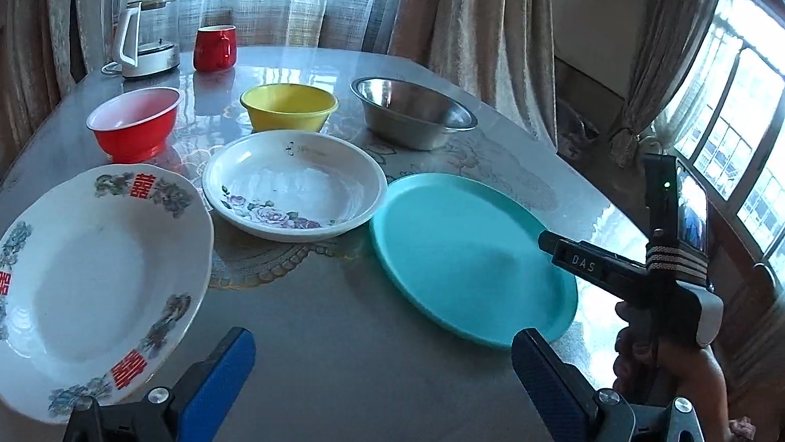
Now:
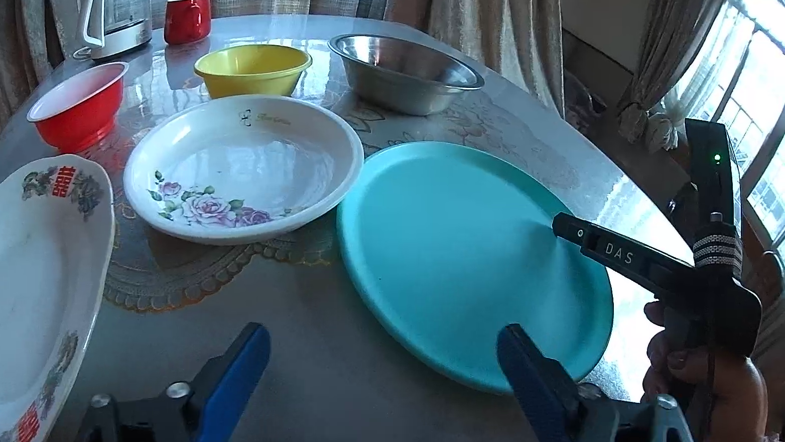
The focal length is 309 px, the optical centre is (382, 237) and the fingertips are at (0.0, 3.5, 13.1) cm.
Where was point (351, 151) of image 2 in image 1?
[377, 180]
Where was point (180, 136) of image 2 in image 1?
[240, 160]
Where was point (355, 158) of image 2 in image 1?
[381, 185]
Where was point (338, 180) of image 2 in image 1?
[368, 201]
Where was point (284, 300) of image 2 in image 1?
[335, 282]
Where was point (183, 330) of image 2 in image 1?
[259, 303]
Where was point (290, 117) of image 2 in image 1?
[326, 150]
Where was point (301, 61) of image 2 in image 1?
[331, 103]
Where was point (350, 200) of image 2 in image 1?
[378, 216]
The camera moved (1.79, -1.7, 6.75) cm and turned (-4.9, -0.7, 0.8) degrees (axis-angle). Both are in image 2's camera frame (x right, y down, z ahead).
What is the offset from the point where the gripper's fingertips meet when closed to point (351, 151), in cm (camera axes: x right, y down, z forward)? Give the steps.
Same point in image 1: (377, 180)
Lens distortion: small
Without the rotation = (377, 180) rotated by (4.9, 0.7, -0.8) degrees = (380, 152)
Parallax in x = 380 − 351 = 29 px
Pixels from centre = 380 − 382 = -2 px
Depth = (focal length × move right − pixels from centre × move ahead) ÷ parallax = (309 × 1.79 − (-2) × 6.75) ÷ 29 = (553.11 − (-13.5)) ÷ 29 = 566.61 ÷ 29 = 19.5 cm
Right of the camera ≈ -2.0 cm
Down from the camera ≈ -5.6 cm
Offset = (right, down, depth) − fingertips = (-2.0, -5.6, 19.5) − (0.0, 3.5, 13.1) = (-2.0, -9.1, 6.4) cm
Between the fingers? no
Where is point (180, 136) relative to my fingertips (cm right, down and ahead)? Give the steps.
Same point in image 1: (240, 160)
Lens distortion: too large to triangulate
Depth ≈ 17.9 cm
Right of the camera ≈ -14.5 cm
Down from the camera ≈ -7.3 cm
Offset = (right, down, depth) − fingertips = (-14.5, -7.3, 17.9) − (0.0, 3.5, 13.1) = (-14.5, -10.8, 4.8) cm
Between the fingers? no
